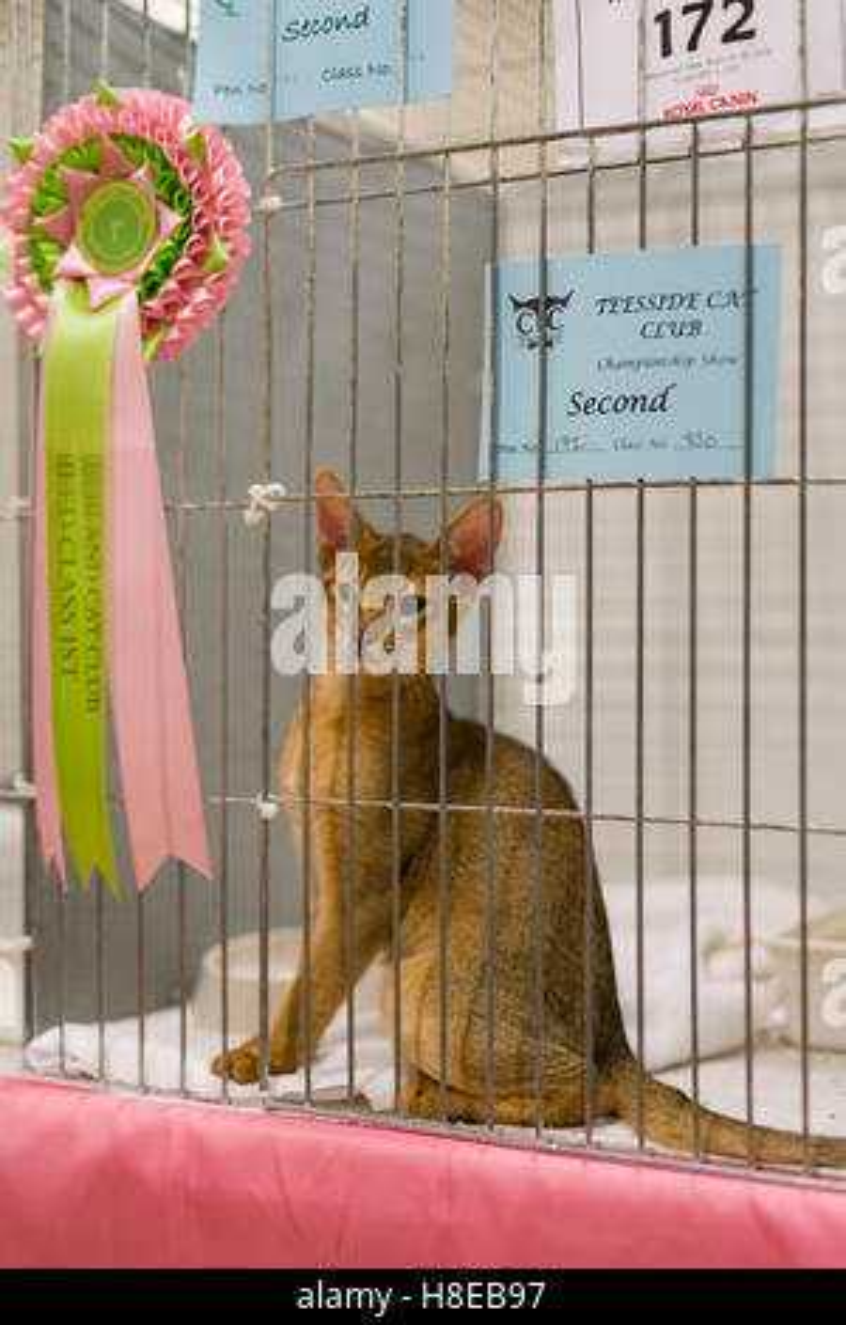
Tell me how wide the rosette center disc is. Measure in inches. 1.9
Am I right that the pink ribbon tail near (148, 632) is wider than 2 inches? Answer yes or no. No
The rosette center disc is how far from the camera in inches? 41.4
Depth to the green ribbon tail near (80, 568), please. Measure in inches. 41.8
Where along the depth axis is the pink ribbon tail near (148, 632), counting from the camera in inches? 41.2
